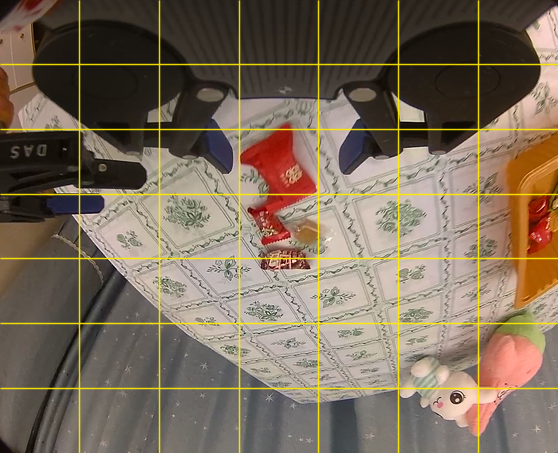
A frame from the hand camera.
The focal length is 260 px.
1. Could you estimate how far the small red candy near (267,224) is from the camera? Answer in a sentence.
The small red candy near (267,224) is at a depth of 23.6cm.
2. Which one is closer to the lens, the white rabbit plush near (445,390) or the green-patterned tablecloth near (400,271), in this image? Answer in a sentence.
Out of the white rabbit plush near (445,390) and the green-patterned tablecloth near (400,271), closest to the camera is the green-patterned tablecloth.
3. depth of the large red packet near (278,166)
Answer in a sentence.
The large red packet near (278,166) is at a depth of 19.5cm.
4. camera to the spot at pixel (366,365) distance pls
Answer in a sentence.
The z-distance from the camera to the spot at pixel (366,365) is 43.9cm.
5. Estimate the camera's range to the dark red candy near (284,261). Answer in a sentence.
The dark red candy near (284,261) is at a depth of 26.5cm.
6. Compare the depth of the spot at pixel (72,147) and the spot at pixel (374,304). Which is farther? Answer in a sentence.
Of the spot at pixel (72,147) and the spot at pixel (374,304), the one with the larger depth is the spot at pixel (374,304).
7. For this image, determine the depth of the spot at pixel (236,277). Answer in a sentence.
Measured from the camera, the spot at pixel (236,277) is 31.0cm away.
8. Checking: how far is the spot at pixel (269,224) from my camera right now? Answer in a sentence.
Along the camera's viewing axis, the spot at pixel (269,224) is 23.7cm out.
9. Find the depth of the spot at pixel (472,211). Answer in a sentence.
The image puts the spot at pixel (472,211) at a depth of 22.6cm.
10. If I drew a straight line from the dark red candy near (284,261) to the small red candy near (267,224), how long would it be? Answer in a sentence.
Going straight from the dark red candy near (284,261) to the small red candy near (267,224) covers 4.9cm.
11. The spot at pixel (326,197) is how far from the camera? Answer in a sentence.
The z-distance from the camera to the spot at pixel (326,197) is 23.5cm.
